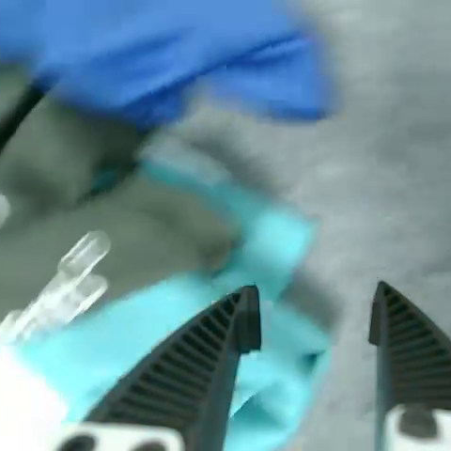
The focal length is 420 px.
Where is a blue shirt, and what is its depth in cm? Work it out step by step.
Position in the image: (175, 56)
Endpoints: (29, 63), (322, 63)
Apparent size = 322 - 29 = 293 px
Actual size ≈ 14.9 cm
Depth = focal length * actual size / apparent size = 420 * 14.9 / 293 = 21.4 cm
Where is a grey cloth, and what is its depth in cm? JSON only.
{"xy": [81, 188], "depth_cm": 19.0}
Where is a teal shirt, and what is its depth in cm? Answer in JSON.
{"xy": [269, 244], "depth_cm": 24.8}
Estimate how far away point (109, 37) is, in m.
0.196
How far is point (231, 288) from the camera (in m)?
0.211
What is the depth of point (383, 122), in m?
0.252
